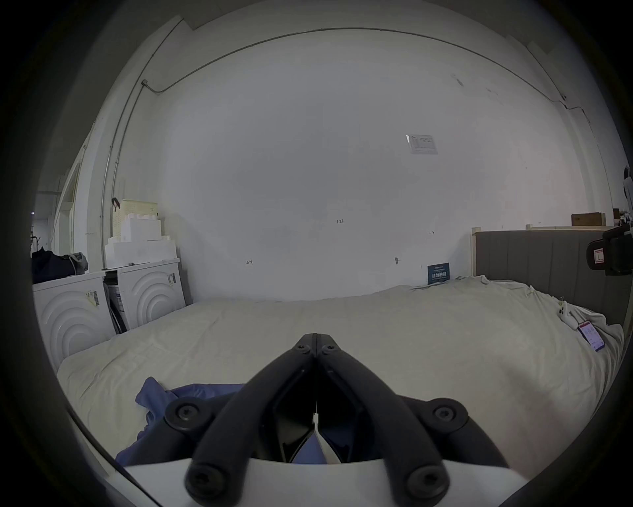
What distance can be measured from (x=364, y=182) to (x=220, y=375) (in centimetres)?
120.4

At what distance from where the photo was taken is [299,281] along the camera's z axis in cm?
119.5

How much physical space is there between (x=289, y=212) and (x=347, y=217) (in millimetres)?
370

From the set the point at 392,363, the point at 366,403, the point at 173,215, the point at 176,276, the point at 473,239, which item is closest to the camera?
the point at 366,403

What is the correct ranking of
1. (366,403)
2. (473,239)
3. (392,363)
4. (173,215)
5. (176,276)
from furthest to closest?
(173,215)
(176,276)
(473,239)
(392,363)
(366,403)

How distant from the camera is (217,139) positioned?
1191 millimetres

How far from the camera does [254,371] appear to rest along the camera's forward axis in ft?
1.427

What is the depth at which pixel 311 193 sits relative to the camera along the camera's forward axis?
115.0 centimetres

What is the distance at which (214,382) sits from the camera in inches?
14.72

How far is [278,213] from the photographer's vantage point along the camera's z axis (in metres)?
1.183

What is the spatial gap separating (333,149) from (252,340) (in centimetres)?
117.8

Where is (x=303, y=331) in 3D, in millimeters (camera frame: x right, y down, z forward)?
(-52, 296, 675)

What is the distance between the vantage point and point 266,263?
121.5 cm

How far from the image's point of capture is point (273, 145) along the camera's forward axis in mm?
1150

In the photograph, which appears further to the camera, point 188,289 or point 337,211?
point 188,289

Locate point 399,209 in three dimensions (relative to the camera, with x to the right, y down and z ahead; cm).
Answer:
(52.1, -28.2, 109.4)

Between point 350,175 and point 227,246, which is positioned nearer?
point 350,175

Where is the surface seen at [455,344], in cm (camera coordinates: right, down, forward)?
(40.6, 26.5, 40.9)

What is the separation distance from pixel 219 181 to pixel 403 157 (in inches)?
52.15

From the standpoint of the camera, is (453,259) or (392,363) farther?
(453,259)

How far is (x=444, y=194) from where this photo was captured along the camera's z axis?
1043 mm

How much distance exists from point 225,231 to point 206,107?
4.115 ft

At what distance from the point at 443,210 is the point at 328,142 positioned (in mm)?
905
